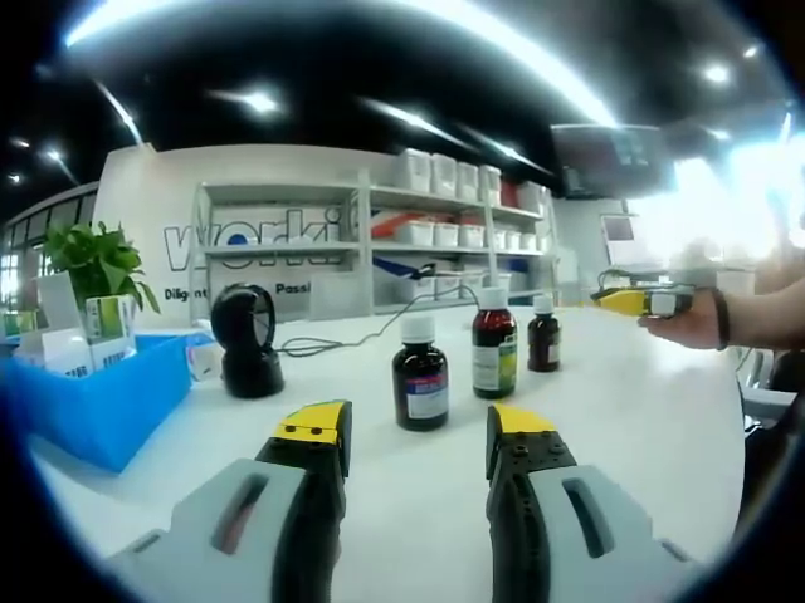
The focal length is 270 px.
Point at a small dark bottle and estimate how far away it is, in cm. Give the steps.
Position in the image: (420, 364)
Endpoints: (394, 374), (447, 372)
Apparent size = sqrt((447 - 394)**2 + (374 - 372)**2) = 53 px
Actual size ~ 4.2 cm
Depth = focal length * actual size / apparent size = 270 * 4.2 / 53 = 21.4 cm
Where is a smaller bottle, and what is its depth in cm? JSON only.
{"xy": [544, 329], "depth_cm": 31.0}
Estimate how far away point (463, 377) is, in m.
0.322
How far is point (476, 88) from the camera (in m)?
1.761
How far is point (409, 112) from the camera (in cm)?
201.9
